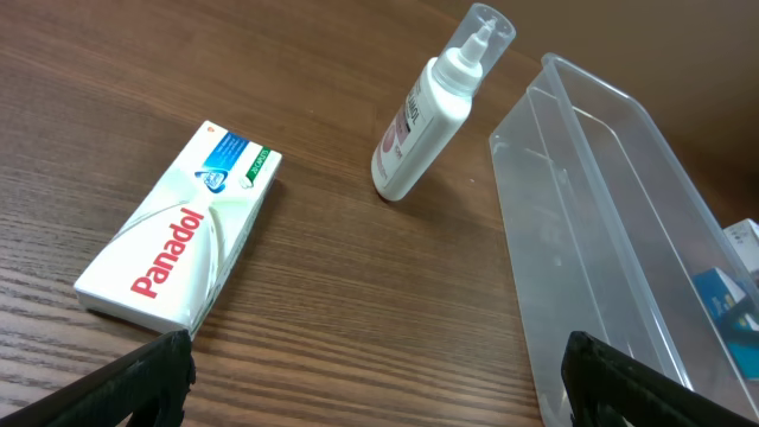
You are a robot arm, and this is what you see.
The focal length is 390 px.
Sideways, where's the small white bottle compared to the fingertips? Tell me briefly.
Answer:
1.3 in right or so.
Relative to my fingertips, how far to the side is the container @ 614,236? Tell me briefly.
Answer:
From here, 5.6 in right.
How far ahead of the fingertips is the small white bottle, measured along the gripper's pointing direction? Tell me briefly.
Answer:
6.5 in in the pointing direction.
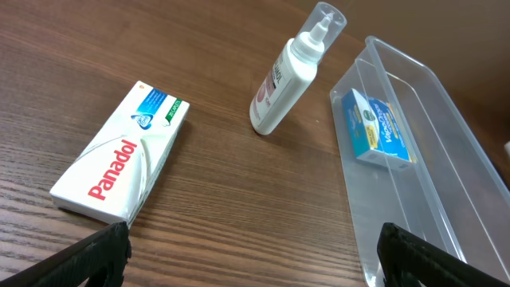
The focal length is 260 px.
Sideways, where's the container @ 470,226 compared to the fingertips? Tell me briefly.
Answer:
9.2 in right or so.
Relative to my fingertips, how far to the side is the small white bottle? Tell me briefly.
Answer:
From here, 1.3 in right.
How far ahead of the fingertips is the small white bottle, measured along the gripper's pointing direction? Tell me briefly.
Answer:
6.5 in in the pointing direction.
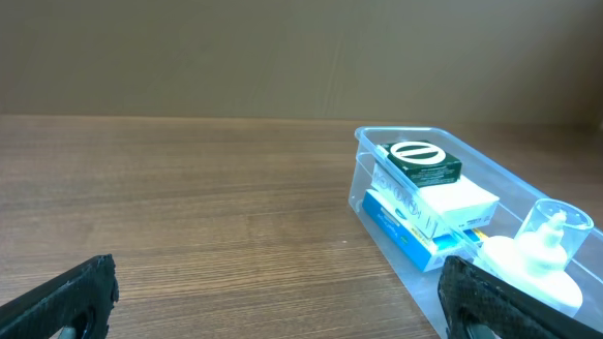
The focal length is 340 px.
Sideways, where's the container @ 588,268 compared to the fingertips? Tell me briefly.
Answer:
9.9 in right or so.
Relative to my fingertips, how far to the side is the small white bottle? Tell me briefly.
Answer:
From here, 6.4 in right.
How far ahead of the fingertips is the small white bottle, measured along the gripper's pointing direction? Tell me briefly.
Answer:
3.7 in in the pointing direction.
